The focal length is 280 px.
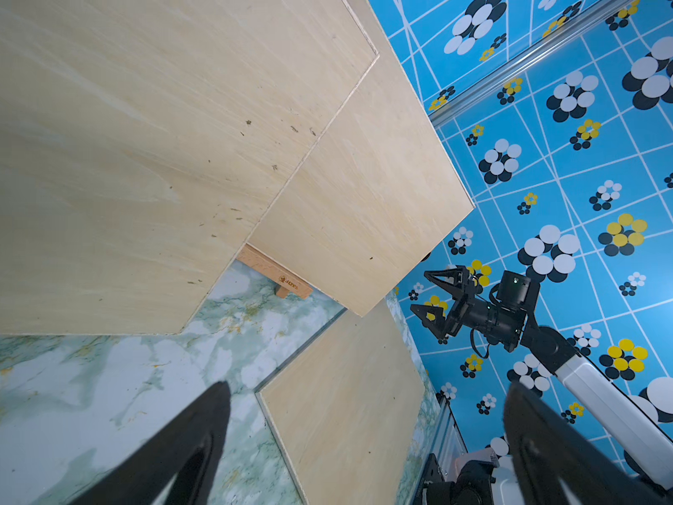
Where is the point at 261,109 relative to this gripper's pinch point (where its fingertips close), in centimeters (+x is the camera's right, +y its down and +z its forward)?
(-5.9, -13.7, 9.5)

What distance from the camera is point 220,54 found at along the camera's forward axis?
0.162 m

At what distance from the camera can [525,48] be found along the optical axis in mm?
635

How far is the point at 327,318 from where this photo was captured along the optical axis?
1.882 ft

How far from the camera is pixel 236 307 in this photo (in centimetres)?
41.6

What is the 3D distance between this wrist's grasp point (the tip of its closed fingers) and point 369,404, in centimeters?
53.3

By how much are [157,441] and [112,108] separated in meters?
0.159

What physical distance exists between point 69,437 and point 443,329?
21.01 inches

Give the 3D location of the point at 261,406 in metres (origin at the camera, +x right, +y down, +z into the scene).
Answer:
(-0.095, 0.188, 0.391)

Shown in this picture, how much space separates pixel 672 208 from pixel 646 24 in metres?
0.392

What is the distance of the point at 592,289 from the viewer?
2.092 ft

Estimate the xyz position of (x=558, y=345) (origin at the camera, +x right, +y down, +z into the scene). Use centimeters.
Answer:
(37.5, 14.7, 45.1)

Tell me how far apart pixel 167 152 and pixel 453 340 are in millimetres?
862

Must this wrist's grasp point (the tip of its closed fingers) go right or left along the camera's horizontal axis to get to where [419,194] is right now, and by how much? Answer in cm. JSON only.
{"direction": "right", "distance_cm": 11.5}

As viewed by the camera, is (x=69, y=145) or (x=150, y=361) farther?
(x=150, y=361)

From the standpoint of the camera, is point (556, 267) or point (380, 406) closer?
point (380, 406)

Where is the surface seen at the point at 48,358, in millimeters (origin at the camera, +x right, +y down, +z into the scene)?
(-235, 81, 260)

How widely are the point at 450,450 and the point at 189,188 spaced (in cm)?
88.0

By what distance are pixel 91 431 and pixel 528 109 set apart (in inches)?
37.74

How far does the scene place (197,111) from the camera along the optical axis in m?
0.176

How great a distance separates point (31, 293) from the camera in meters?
0.199

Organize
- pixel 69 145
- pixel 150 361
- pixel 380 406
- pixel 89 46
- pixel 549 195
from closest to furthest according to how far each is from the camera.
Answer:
pixel 89 46, pixel 69 145, pixel 150 361, pixel 380 406, pixel 549 195

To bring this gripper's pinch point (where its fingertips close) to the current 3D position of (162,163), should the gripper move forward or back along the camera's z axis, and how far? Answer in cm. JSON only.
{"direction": "forward", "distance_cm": 8.8}

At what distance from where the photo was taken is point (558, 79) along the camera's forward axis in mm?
641

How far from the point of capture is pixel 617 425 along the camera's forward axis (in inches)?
15.85

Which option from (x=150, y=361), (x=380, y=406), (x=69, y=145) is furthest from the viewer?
(x=380, y=406)

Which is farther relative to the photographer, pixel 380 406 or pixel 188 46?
pixel 380 406
